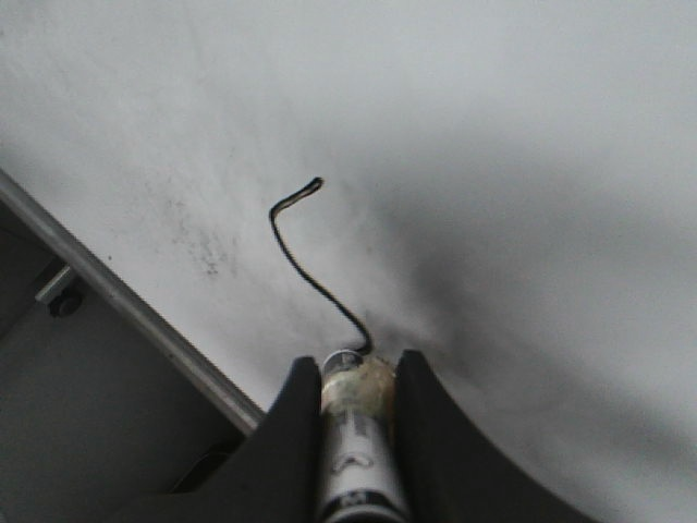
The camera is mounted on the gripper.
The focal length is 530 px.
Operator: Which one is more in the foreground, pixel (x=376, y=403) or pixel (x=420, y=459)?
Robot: Pixel (x=420, y=459)
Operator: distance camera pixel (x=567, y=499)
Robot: 0.162 m
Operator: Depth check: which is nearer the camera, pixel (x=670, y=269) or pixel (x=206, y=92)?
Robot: Pixel (x=670, y=269)
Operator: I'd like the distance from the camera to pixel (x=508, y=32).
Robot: 0.123 m
